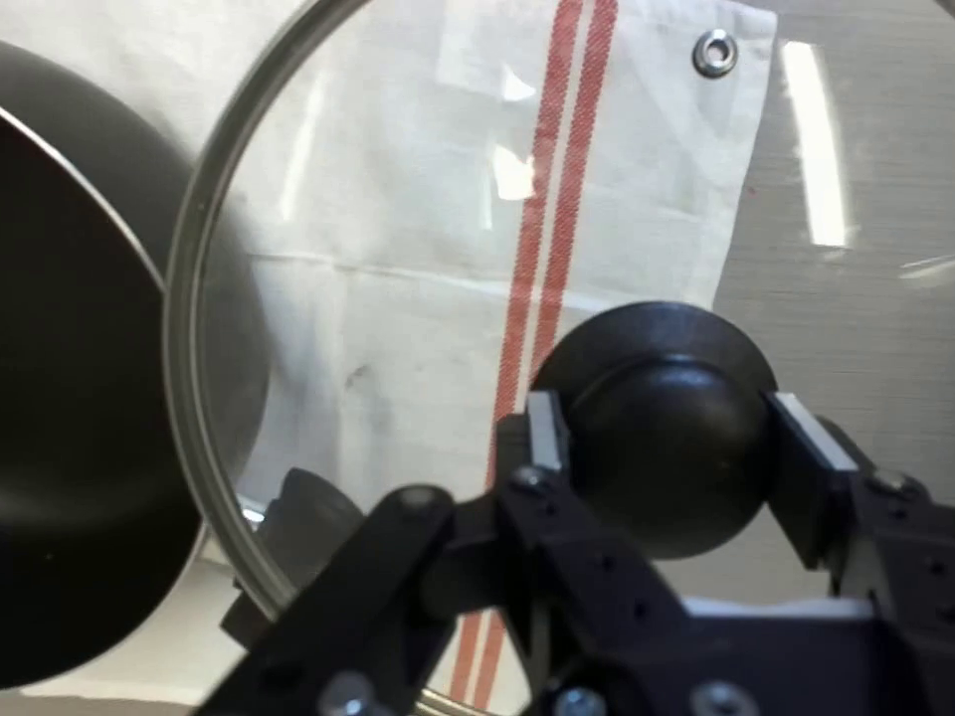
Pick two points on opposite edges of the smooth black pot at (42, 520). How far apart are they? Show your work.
Physical span ≈ 22.9 cm
Edge pixels: (42, 60), (42, 678)
Span in the image = 678 − 60 = 618 px
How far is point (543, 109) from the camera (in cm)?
30.9
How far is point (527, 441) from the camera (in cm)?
14.4
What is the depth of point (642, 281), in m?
0.34
